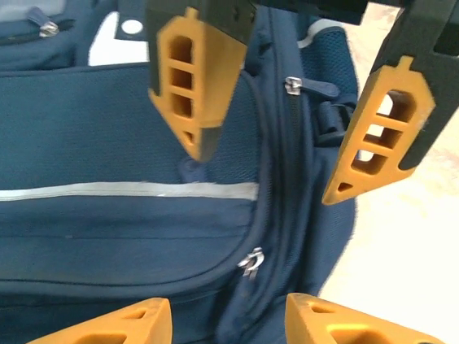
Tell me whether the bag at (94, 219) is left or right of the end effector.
left
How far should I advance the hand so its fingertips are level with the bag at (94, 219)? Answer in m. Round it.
0.06
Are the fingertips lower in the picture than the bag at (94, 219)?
yes
